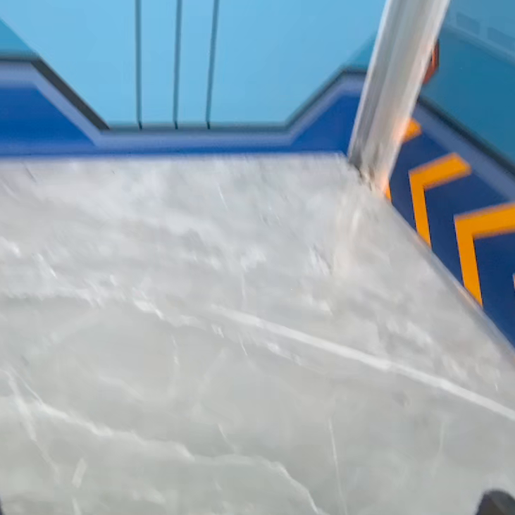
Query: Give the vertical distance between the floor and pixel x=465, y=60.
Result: approx. 12.0 cm
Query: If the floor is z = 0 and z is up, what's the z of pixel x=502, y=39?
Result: approx. 14.8 cm
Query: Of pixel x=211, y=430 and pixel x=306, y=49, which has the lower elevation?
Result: pixel x=211, y=430
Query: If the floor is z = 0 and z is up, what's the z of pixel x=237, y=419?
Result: approx. 0.0 cm
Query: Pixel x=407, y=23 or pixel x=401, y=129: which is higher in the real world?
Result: pixel x=407, y=23
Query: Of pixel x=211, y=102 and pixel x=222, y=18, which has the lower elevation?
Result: pixel x=211, y=102
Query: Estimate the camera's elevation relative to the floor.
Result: approx. 23.0 cm
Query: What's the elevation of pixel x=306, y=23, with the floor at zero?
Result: approx. 11.9 cm
